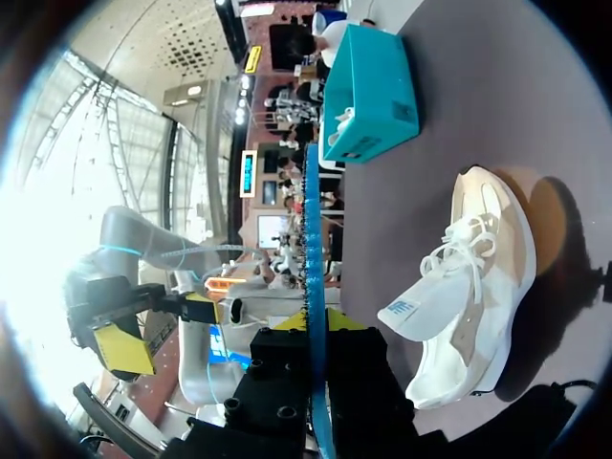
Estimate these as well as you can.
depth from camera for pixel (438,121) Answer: 26.8 cm.
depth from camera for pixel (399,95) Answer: 30.8 cm.
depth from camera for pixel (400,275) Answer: 43.4 cm.
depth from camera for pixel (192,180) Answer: 521.3 cm.
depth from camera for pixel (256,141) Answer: 558.7 cm.
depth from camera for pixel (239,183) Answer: 594.1 cm.
